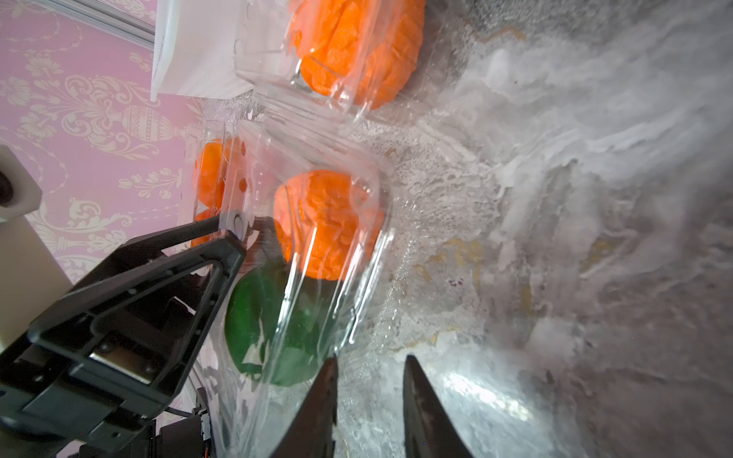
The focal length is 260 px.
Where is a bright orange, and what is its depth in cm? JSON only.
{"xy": [314, 197], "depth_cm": 13.1}
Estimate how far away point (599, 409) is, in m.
0.083
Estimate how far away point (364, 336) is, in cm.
16.6
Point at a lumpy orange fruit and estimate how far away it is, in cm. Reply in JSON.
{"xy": [329, 24], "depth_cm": 11.2}
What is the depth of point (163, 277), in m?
0.129
